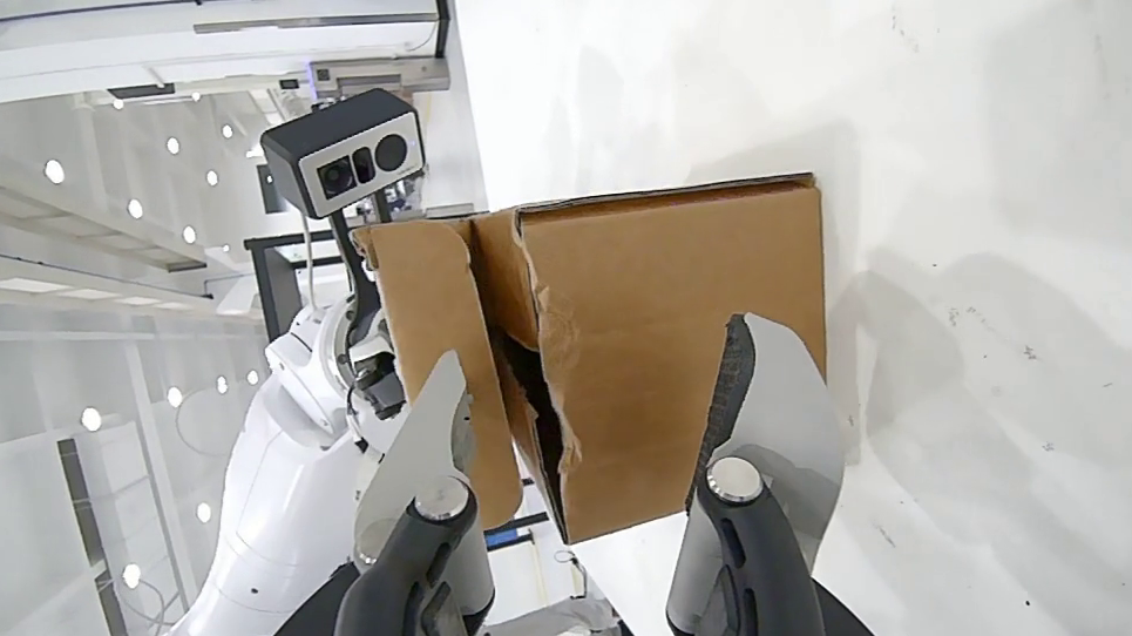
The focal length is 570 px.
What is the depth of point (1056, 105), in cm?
8.5
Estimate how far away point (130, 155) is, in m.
4.59
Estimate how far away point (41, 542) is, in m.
3.74
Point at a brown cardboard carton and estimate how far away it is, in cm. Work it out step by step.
Pixel: (583, 316)
Edge pixels: (586, 199), (630, 524)
Span in pixels = √((630 − 586)² + (524 − 199)²) = 328 px
Physical span ≈ 8.0 cm
Distance = focal length × physical span ÷ span in pixels = 570 × 8.0 ÷ 328 = 13.9 cm
